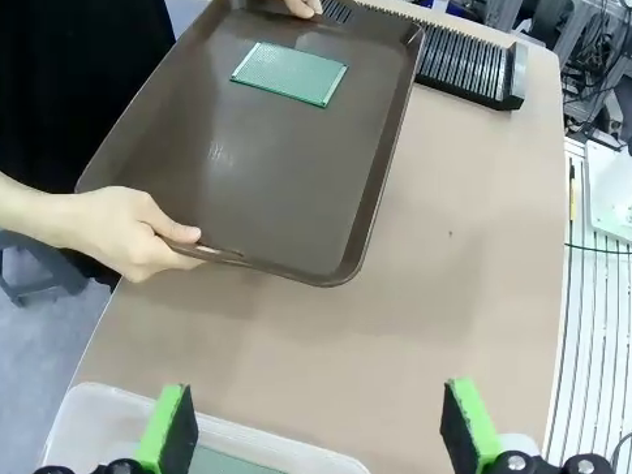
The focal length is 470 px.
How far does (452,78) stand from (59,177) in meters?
0.670

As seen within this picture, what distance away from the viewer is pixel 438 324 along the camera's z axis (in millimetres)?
588

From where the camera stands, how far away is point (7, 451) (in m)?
1.187

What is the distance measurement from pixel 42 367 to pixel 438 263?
4.419ft

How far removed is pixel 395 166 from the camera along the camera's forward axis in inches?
28.04

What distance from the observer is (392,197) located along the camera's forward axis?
2.235ft

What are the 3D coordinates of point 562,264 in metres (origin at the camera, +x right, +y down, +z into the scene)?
(0.373, 0.041, 0.645)

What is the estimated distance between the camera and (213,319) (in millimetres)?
575

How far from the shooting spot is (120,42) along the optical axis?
517mm

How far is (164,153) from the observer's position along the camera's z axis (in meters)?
0.475

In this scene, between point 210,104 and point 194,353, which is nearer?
point 210,104

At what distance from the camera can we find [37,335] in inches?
54.59

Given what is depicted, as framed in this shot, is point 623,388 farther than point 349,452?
Yes

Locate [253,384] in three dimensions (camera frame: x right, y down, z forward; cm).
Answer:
(-7.5, 17.6, 53.7)

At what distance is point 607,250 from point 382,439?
0.635m

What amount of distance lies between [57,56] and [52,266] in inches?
40.67

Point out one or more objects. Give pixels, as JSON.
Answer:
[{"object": "box", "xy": [331, 465]}]

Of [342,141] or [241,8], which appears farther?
[241,8]
